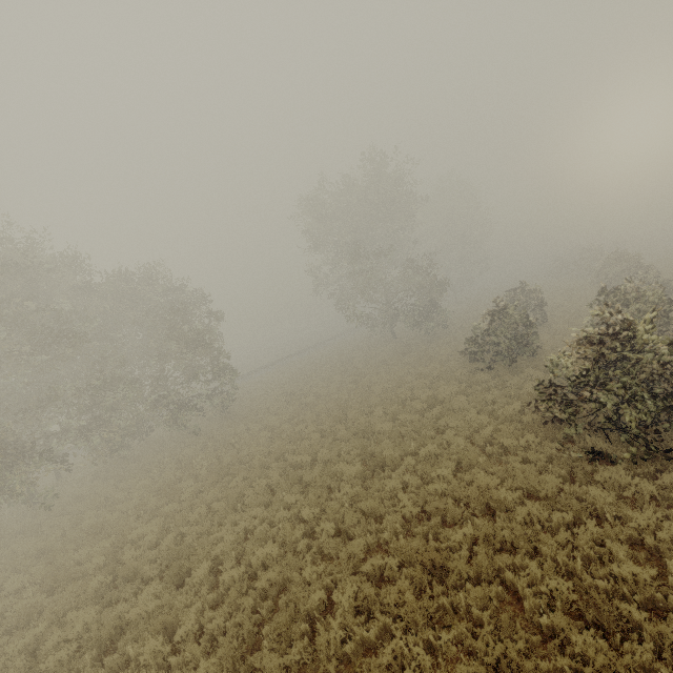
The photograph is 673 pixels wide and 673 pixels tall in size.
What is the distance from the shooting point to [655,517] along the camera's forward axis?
629 centimetres

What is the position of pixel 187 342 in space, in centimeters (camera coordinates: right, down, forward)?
(-913, 36, 2066)

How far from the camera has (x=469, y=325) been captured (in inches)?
1214

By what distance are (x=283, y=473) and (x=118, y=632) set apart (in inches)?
263

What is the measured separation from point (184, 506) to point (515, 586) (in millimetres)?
11720

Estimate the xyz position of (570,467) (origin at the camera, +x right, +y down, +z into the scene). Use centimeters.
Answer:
(615, 344, 885)

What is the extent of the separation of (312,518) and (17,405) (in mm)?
18745

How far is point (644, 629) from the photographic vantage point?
15.6 ft

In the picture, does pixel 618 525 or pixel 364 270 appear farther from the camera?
pixel 364 270

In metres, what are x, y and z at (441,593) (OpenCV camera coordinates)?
(2.05, 5.04, 6.60)

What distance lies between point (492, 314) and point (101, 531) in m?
19.0

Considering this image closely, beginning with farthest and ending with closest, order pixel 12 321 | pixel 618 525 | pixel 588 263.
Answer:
1. pixel 588 263
2. pixel 12 321
3. pixel 618 525

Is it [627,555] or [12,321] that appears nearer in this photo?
[627,555]

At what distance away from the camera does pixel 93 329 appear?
17156 millimetres

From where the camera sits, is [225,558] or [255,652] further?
[225,558]

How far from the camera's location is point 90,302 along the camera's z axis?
68.4 ft

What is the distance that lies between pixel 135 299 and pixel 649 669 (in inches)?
1031

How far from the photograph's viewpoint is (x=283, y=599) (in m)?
7.46

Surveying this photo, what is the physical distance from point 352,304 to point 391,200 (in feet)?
35.0

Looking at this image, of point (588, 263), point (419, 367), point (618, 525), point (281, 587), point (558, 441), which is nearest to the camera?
point (618, 525)

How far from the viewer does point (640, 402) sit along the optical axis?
24.8 feet
